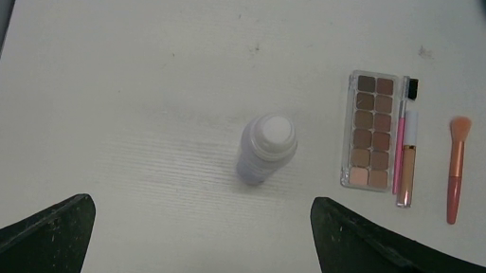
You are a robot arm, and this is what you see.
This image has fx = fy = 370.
Which side edge, left or right, would the eyeshadow palette leave the frame through if it took the longest horizontal path out? Answer in JSON.
Answer: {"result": "left"}
Does `assert z(the white bottle at x=269, y=144) <= z(the eyeshadow palette)` pass, with z the distance along the camera's optical axis? Answer in JSON.
Answer: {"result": "yes"}
Reading the scene left to right like a line of text, which comes first, the eyeshadow palette or the white bottle at x=269, y=144? Answer in JSON.
Answer: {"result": "the white bottle"}
